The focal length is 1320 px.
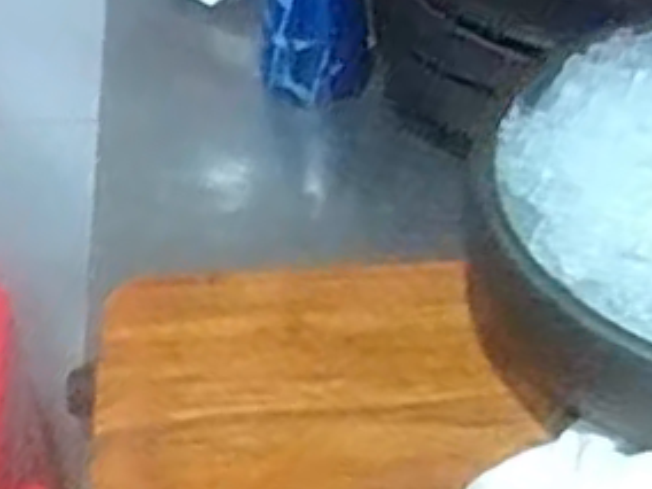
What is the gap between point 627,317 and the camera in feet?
1.552

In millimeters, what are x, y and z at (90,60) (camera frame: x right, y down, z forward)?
(-178, -139, 998)

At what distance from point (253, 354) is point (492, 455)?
0.108m

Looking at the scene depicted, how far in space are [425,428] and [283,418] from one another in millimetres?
56

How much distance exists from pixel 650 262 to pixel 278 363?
0.154m

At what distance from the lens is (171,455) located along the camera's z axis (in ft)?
1.669

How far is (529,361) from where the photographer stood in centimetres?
53.7

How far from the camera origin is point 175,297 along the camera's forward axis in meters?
0.574

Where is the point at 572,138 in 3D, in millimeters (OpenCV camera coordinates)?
(98, -42, 536)

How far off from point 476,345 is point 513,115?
0.095 m

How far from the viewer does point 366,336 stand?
1.823 feet

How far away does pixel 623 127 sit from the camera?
54.0cm

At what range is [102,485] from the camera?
1.642ft

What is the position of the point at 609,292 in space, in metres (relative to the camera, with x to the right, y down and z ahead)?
(0.102, 0.018, 0.483)

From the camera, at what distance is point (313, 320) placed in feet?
1.843

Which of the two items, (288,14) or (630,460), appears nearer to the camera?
(630,460)

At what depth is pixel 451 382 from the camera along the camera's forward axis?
1.760 feet

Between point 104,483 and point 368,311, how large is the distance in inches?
5.38

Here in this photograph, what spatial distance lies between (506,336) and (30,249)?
0.666m

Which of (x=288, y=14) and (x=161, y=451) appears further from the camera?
(x=288, y=14)
